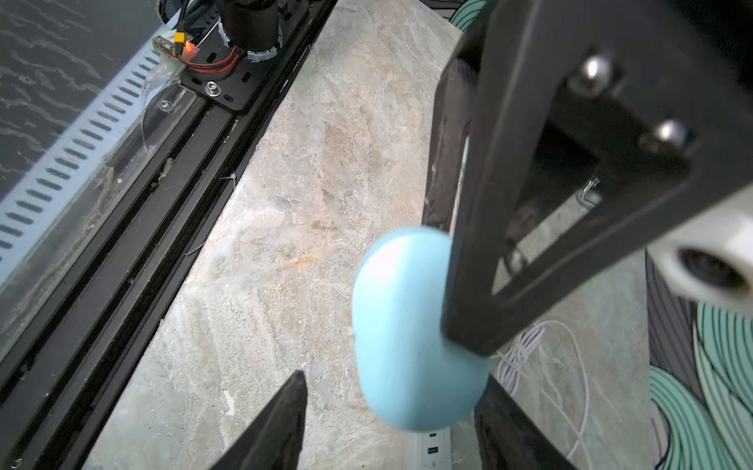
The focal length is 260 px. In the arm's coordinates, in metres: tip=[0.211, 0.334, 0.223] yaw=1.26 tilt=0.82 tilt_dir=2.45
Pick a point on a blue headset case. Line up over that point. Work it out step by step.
Blue headset case: at (406, 326)
Spot straight below the gripper: (384, 382)
Gap right in the picture ≈ -0.006 m (measured parallel to the ground, though from here the point appears right of the landing spot)
Gap up in the picture ≈ 0.019 m
Picture right, in the arm's axes = (cos(yaw), sin(yaw)) = (cos(1.26), sin(1.26)) = (0.306, 0.952)
Picture up, in the arm's axes = (-sin(yaw), cos(yaw)) = (-0.952, 0.306)
Move = gap right × picture right + gap up × picture up = -0.006 × (0.306, 0.952) + 0.019 × (-0.952, 0.306) = (-0.020, 0.000) m
Goal = tip + move = (0.211, 0.334) + (-0.020, 0.000) = (0.191, 0.334) m
Distance to move = √((-0.020)² + 0.000²) = 0.02000 m
Already lined up (within 0.02 m)? 0.02000 ≥ 0.02, so no
